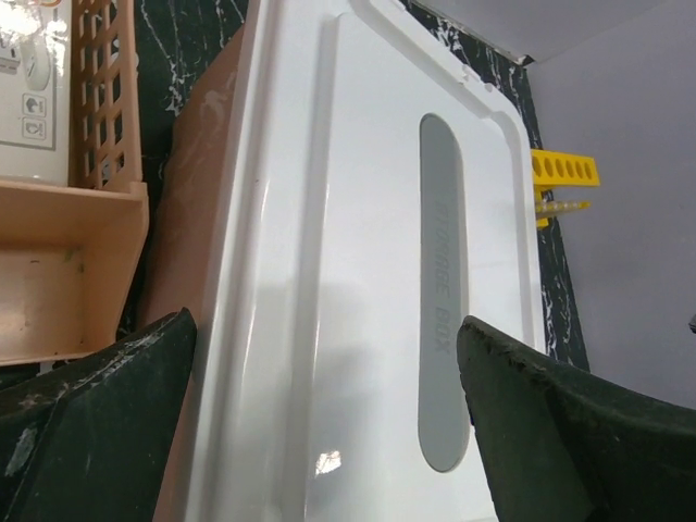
Q1. Is the point at (x=371, y=320) nearer to the point the photo was taken from than the point at (x=566, y=476)? Return a boolean.
A1. False

Q2. Work out how far the point at (x=520, y=189) is from the camera's viewpoint. [centimetres]
A2. Estimated at 31.3 centimeters.

Q3. How much distance separates the camera from the point at (x=510, y=492)? [centimetres]
A3. Somewhere near 10.6 centimeters.

Q4. In this photo, does the point at (x=417, y=327) lie less than 50 centimeters from the point the shot was taken from? Return a boolean.
A4. True

